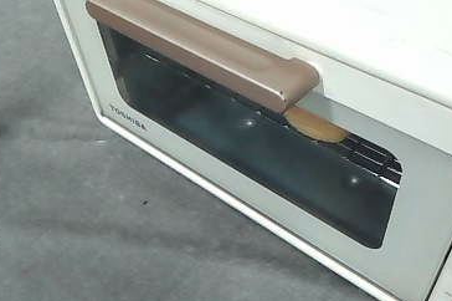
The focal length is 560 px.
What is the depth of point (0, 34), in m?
0.632
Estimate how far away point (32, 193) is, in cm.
48.5
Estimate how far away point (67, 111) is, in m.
0.543
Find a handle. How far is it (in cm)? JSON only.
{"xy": [272, 80], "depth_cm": 25.0}
